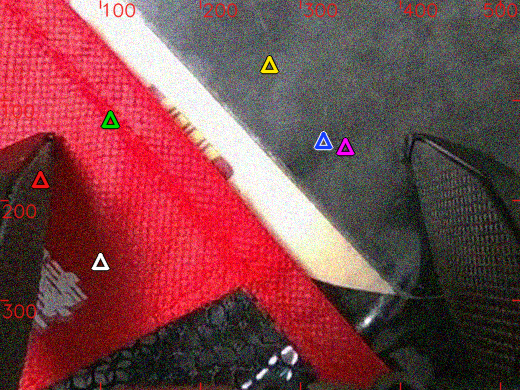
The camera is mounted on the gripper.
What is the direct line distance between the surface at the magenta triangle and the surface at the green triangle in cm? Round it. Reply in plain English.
Measured in 3D, the distance from the surface at the magenta triangle to the surface at the green triangle is 5 centimeters.
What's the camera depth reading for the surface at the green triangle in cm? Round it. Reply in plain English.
Seen from the camera, the surface at the green triangle lies at a depth of 12 centimeters.
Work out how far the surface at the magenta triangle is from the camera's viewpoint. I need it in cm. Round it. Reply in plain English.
The surface at the magenta triangle appears at a camera distance of 13 centimeters.
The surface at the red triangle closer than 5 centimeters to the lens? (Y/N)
N
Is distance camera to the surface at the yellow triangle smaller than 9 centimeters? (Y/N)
N
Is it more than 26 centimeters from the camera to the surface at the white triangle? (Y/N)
N
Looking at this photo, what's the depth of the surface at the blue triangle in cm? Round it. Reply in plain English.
Relative to the camera, the surface at the blue triangle sits at a depth of 13 centimeters.
